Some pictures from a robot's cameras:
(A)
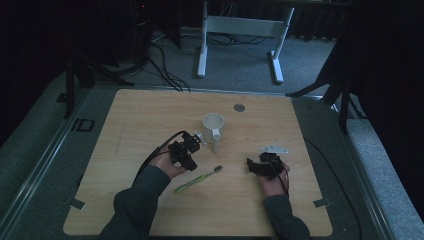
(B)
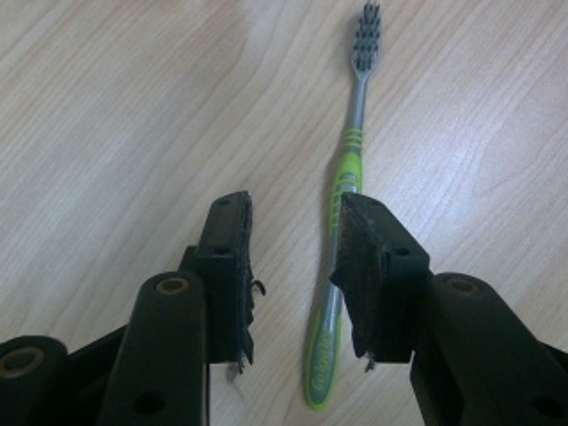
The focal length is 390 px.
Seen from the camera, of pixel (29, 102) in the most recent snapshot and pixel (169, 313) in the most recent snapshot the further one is pixel (29, 102) in the most recent snapshot.
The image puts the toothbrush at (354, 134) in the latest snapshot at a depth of 17.5 centimeters.
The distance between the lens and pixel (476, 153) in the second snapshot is 18.7 centimeters.
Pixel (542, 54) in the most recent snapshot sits 18.9 centimeters from the camera.
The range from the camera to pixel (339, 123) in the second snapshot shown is 18.2 centimeters.
